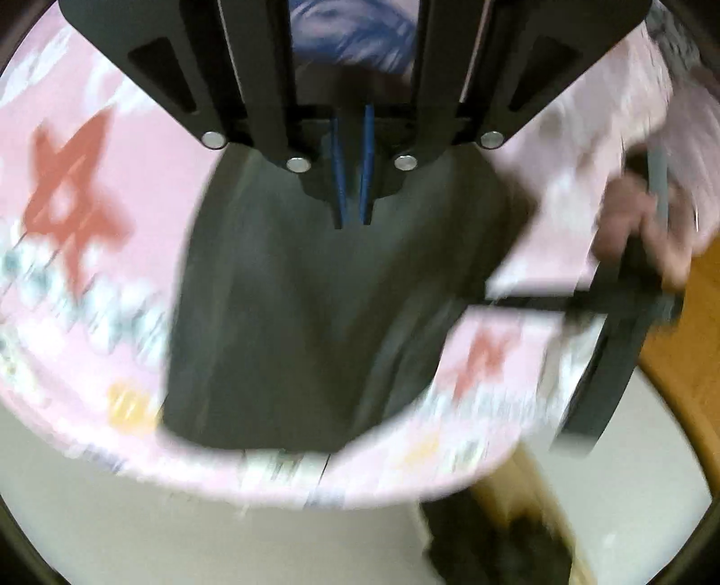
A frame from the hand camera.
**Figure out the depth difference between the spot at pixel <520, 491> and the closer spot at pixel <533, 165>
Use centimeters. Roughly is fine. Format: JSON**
{"result_cm": 90}

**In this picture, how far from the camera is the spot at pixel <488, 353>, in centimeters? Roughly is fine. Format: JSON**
{"result_cm": 39}

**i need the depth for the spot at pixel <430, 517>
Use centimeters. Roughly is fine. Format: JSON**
{"result_cm": 129}

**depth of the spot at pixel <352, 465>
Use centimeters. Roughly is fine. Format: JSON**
{"result_cm": 49}

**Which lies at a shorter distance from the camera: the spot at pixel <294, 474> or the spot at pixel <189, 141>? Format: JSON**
{"result": "spot at pixel <189, 141>"}

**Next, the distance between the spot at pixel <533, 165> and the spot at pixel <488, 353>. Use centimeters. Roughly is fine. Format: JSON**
{"result_cm": 28}

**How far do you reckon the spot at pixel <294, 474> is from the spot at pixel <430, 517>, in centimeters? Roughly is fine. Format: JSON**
{"result_cm": 154}

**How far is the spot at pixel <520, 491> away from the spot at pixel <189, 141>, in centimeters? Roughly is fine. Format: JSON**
{"result_cm": 203}

